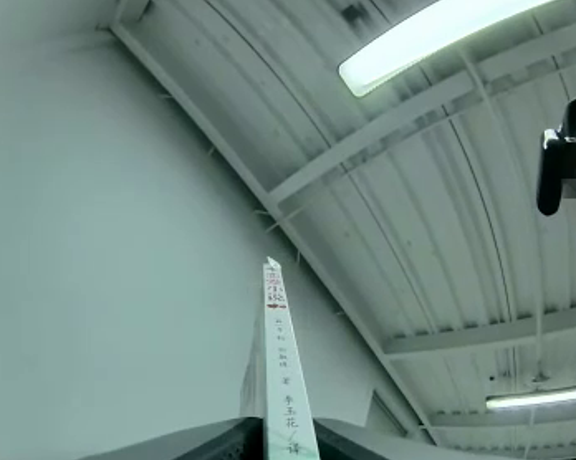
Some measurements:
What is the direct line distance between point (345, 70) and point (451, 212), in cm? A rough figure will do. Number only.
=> 126
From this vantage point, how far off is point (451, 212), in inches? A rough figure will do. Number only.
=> 70
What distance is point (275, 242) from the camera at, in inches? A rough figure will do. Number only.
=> 91
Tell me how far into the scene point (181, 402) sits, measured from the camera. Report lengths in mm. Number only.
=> 1089
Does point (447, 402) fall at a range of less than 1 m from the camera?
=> no
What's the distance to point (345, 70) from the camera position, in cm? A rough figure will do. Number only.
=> 131
